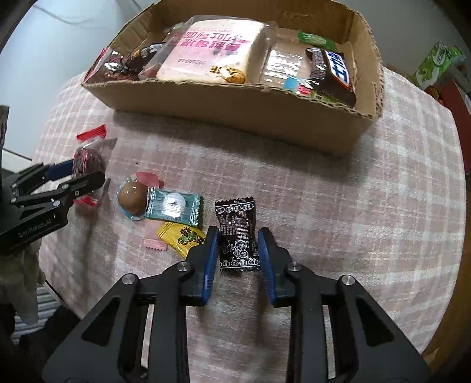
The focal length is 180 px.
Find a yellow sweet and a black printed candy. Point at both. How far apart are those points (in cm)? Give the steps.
Yellow sweet: pixel (182, 237), depth ~ 12.4 cm
Black printed candy: pixel (237, 230), depth ~ 12.1 cm
Difference in the image plane ~ 4.0 cm
Depth difference = 12.4 - 12.1 = 0.3 cm
Total distance = sqrt(difference in the image plane**2 + depth difference**2) = sqrt(4.0**2 + 0.3**2) = 4.0 cm
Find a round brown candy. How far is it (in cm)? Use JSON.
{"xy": [132, 196], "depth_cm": 13.1}
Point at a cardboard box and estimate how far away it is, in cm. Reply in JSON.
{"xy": [235, 118], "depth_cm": 11.8}
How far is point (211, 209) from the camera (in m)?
0.134
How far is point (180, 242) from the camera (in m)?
0.123
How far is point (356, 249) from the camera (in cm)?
11.2
